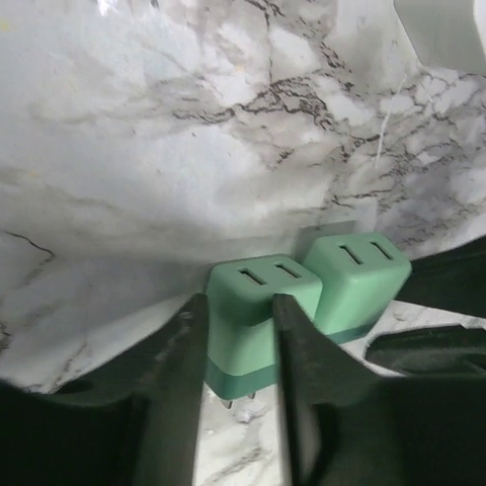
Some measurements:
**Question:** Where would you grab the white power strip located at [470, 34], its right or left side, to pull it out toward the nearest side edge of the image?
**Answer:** right

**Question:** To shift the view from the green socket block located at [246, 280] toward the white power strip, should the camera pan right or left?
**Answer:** right

